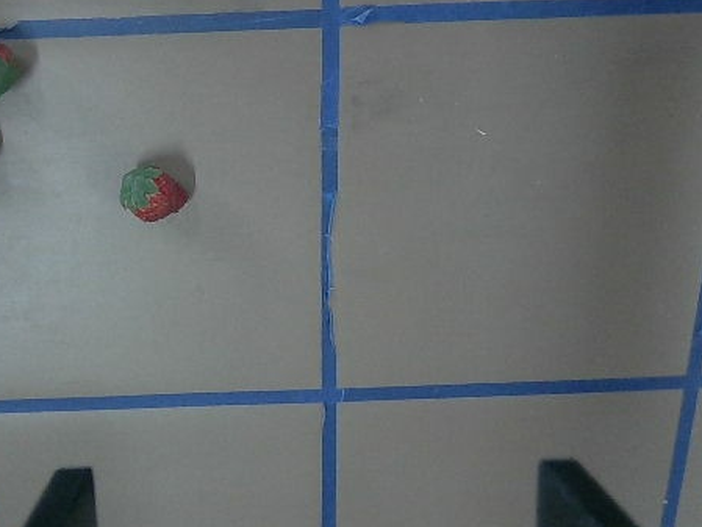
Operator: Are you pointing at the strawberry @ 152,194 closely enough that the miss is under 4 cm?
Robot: No.
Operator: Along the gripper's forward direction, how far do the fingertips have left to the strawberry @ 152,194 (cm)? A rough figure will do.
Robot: Looks like 24 cm.
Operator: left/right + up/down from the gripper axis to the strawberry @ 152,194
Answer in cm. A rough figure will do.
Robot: The gripper should go 7 cm to the left and 5 cm up.
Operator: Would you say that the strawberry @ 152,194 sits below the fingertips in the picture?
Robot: No.
